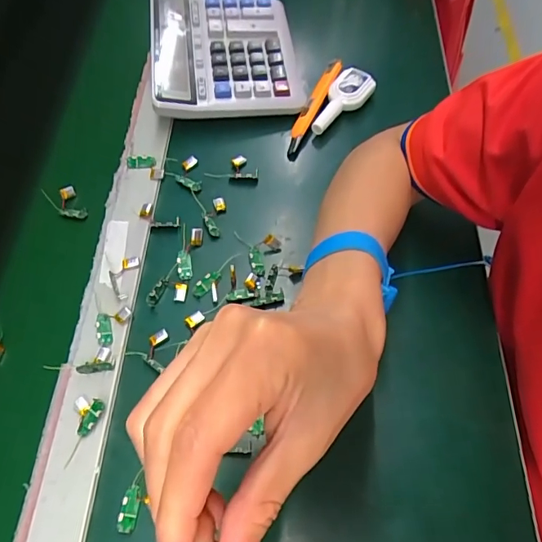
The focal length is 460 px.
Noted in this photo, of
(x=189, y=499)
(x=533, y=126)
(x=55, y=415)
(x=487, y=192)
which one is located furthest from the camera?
(x=55, y=415)

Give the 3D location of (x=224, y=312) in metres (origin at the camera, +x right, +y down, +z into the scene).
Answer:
(-0.018, 0.016, 0.181)

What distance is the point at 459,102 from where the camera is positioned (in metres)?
0.311

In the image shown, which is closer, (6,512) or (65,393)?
(65,393)

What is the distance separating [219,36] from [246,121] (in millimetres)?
107

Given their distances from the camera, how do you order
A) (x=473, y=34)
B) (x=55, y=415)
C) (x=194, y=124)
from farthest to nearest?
1. (x=473, y=34)
2. (x=194, y=124)
3. (x=55, y=415)

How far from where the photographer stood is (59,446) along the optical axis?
34.3 cm

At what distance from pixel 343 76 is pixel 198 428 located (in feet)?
1.411

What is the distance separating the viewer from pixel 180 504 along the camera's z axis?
5.85 inches

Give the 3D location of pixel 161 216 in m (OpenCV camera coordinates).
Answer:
(-0.103, -0.051, 0.432)

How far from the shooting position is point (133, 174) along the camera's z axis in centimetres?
46.3

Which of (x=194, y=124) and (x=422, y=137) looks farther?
(x=194, y=124)

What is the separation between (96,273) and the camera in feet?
1.352

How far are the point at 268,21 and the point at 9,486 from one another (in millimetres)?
874

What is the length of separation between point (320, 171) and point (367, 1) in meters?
0.334

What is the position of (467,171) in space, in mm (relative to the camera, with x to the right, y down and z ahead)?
(129, -66, 303)

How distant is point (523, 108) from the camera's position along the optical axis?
0.891 feet

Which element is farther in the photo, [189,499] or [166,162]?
[166,162]

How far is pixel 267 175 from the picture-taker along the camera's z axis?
45.7 cm

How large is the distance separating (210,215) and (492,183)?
0.237m

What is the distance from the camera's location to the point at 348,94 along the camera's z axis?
47.2 cm

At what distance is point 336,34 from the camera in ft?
2.174
